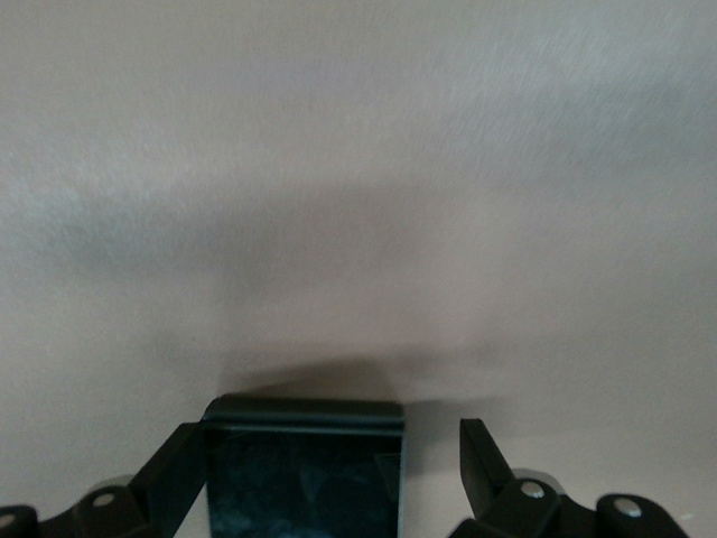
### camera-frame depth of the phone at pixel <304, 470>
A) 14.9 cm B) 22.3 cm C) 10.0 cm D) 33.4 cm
A) 14.9 cm

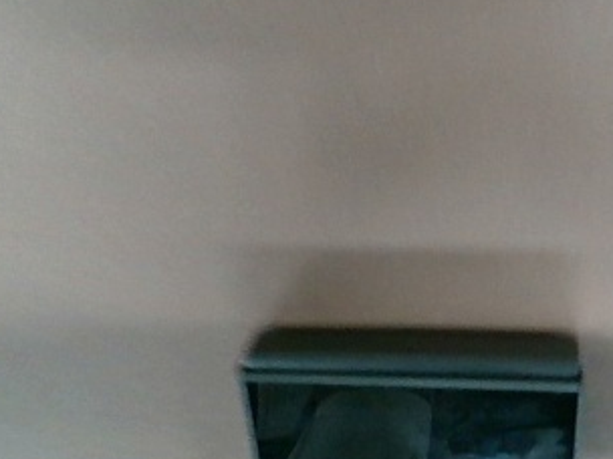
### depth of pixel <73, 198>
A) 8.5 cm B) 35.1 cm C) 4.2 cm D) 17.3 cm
D) 17.3 cm

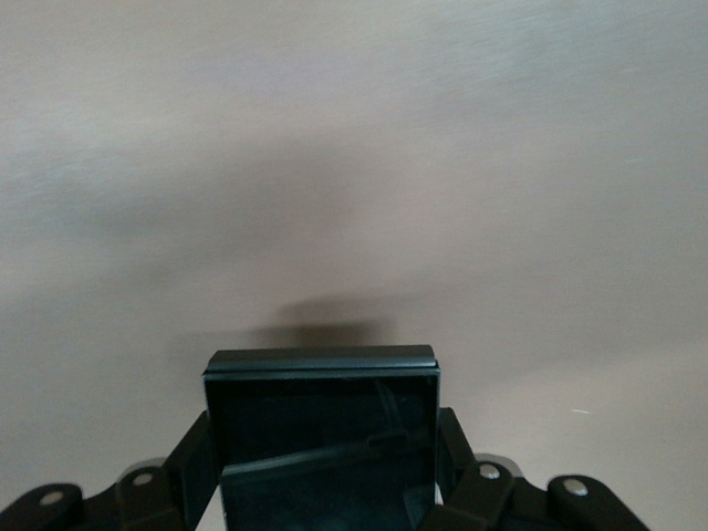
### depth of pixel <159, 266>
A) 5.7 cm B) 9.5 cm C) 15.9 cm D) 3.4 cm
C) 15.9 cm

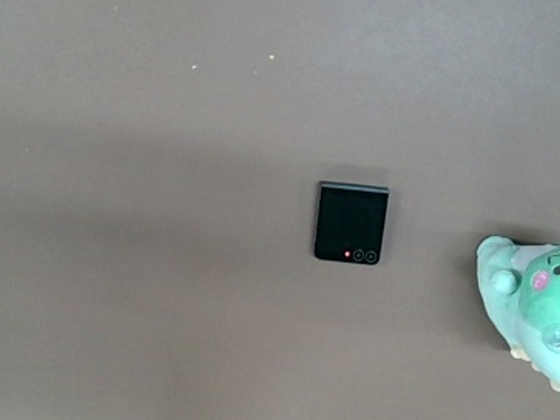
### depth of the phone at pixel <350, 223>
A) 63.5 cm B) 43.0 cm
A) 63.5 cm

